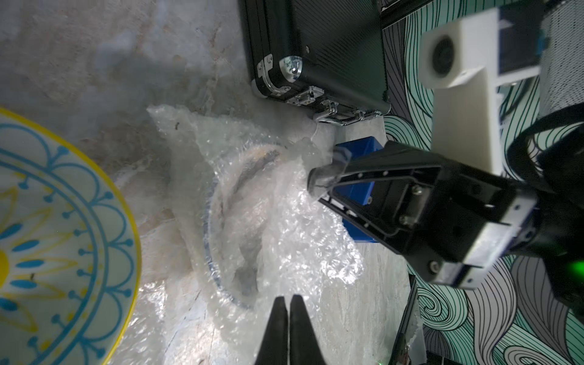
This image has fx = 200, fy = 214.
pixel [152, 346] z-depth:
143 millimeters
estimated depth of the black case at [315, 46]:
211 millimeters
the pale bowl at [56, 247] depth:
105 millimeters
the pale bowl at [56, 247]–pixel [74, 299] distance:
27 millimeters
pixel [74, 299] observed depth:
101 millimeters
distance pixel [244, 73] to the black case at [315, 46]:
80 millimeters
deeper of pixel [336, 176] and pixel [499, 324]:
Pixel [499, 324]
